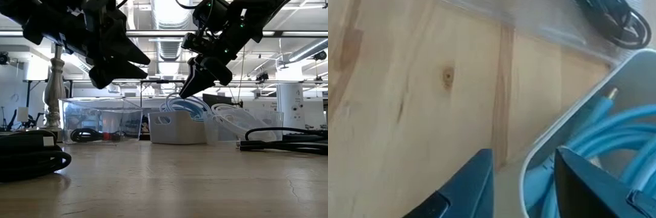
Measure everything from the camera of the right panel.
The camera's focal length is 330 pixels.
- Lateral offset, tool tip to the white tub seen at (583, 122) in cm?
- 4.2 centimeters to the right
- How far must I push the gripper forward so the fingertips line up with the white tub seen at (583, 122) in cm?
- 10.0 centimeters
